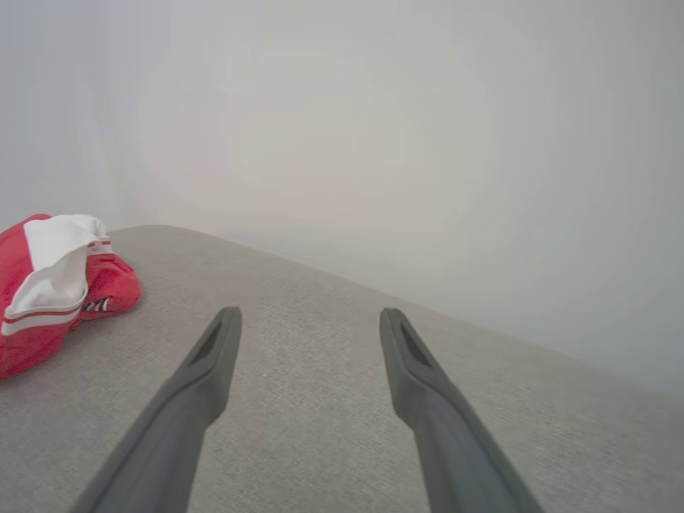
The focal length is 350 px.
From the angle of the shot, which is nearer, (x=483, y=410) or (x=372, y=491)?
(x=372, y=491)

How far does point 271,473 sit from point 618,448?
8.76 inches

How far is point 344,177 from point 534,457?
42.4cm

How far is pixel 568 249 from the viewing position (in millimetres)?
456

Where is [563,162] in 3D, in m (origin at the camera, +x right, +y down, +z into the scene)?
(0.253, -0.108, 0.426)

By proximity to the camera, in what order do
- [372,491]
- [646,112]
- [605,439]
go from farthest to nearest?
[646,112], [605,439], [372,491]

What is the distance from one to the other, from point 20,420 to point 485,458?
0.296 metres

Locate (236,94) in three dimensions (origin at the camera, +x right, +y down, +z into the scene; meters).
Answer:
(-0.180, -0.277, 0.582)

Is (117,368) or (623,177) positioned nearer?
(117,368)

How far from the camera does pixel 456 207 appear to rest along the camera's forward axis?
1.625ft

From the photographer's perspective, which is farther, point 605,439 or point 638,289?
point 638,289

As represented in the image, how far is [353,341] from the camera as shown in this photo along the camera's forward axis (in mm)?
306

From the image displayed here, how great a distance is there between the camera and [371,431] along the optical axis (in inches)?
8.90

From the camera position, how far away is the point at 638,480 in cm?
21.8

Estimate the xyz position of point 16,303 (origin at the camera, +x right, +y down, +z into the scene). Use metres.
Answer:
(-0.221, 0.032, 0.213)

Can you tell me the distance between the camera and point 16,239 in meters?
0.293

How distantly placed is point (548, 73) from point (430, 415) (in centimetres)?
44.7

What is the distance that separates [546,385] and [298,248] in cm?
44.4

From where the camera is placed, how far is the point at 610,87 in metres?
0.383

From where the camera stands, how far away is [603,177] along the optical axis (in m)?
0.416

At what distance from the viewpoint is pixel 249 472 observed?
19.6cm

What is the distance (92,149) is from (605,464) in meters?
1.081

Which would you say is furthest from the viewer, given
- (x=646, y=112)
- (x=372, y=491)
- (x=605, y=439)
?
(x=646, y=112)
